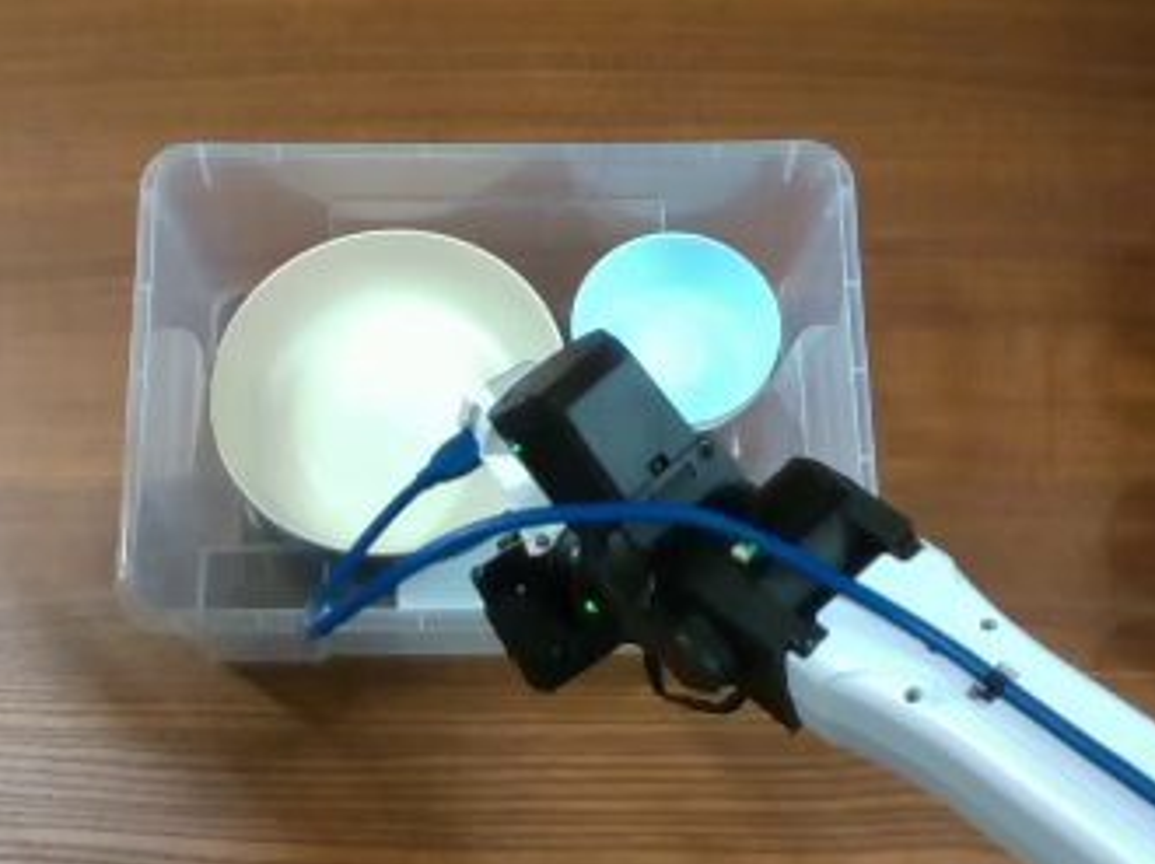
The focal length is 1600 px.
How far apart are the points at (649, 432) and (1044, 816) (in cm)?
19.9
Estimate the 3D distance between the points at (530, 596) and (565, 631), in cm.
2.3
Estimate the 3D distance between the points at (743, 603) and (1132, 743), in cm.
12.8
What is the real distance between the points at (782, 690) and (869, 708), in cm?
3.9
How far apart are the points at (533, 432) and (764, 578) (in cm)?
11.4
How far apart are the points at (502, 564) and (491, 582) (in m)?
0.009
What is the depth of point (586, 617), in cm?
67.6
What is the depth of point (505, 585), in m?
0.694
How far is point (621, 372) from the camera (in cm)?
58.0
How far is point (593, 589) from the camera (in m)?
0.660
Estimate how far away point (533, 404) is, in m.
0.592
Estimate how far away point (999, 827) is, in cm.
49.8
